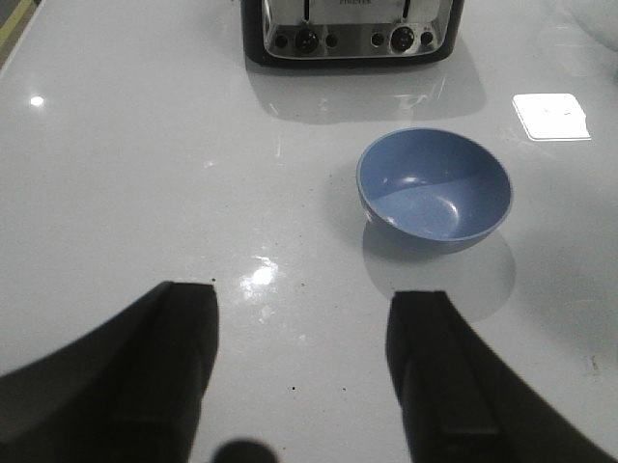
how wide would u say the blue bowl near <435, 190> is Roughly 13.1 centimetres.
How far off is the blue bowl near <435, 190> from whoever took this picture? The camera is 47.3 centimetres from the blue bowl near <435, 190>.
